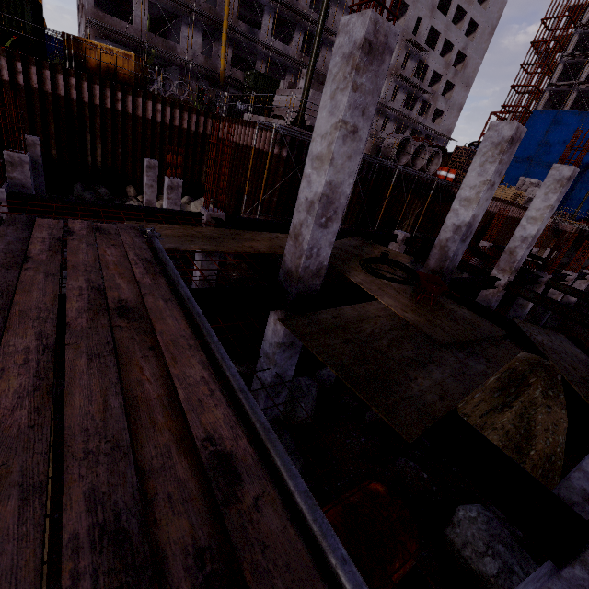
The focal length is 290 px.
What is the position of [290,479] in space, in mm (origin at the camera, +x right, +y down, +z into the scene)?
(-14, 642, 1025)

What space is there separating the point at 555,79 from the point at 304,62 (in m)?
48.1

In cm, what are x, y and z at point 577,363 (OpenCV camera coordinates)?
(556, 136, 579)

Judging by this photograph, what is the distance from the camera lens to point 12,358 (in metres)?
1.13

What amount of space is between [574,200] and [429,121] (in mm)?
26911

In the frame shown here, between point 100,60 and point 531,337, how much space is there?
2306cm

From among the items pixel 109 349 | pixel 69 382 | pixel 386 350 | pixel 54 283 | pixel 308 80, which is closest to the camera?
pixel 69 382

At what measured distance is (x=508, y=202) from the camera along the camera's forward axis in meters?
28.8

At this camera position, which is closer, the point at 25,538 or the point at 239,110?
the point at 25,538

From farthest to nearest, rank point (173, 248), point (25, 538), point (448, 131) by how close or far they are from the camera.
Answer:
1. point (448, 131)
2. point (173, 248)
3. point (25, 538)

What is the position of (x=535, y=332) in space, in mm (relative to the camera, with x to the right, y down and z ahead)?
(5558, 882, 6801)

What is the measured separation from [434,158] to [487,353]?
20.7 metres

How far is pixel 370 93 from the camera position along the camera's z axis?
4.30 m

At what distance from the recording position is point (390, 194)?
19281 mm

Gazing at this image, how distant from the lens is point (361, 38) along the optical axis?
153 inches

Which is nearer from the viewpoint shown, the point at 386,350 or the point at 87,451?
the point at 87,451

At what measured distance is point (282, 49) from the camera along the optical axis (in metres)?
33.2

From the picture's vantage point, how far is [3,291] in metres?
1.48

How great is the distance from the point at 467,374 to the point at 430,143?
153ft

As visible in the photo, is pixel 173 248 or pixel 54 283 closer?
pixel 54 283

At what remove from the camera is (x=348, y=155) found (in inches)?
182

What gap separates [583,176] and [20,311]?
6861 centimetres

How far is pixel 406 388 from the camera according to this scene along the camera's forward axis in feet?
12.3
